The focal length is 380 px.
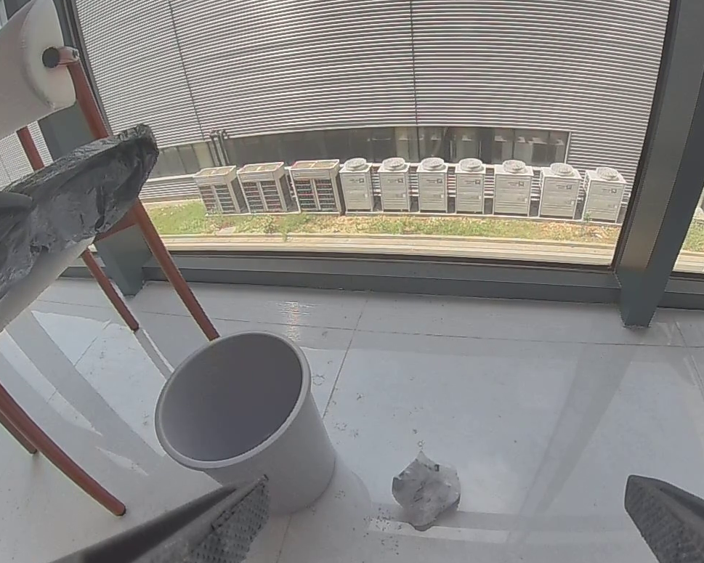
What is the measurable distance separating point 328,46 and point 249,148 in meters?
0.332

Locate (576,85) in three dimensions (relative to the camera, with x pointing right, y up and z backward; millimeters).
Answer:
(429, 408, -622)

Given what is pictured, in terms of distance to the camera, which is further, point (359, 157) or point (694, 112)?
point (359, 157)

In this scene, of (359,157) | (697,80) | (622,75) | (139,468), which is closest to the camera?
(697,80)

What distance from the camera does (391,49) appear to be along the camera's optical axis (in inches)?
28.10

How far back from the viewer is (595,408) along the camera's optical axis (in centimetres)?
59.8

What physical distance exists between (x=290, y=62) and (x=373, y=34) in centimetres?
19.8

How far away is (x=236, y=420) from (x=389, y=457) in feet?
0.905

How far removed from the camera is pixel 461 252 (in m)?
0.946

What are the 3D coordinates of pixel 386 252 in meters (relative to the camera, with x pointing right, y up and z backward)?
(0.092, 0.078, -1.017)

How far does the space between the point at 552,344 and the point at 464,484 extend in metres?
0.379

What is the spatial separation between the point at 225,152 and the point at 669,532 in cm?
109.2

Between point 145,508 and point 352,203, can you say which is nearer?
point 145,508

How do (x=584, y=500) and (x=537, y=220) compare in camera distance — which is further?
(x=537, y=220)

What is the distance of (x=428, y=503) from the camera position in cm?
51.7

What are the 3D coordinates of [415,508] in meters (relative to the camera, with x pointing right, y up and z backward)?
(0.085, -0.348, -0.518)

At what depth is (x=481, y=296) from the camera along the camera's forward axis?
0.907 meters

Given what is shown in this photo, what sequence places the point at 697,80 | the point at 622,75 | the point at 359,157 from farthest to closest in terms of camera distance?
the point at 359,157
the point at 622,75
the point at 697,80

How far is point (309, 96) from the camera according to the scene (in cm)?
83.1

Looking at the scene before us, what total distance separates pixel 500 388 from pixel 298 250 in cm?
68.4

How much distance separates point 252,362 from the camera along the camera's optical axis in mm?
615

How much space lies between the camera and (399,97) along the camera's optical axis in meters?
0.768

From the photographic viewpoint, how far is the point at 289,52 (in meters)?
0.783
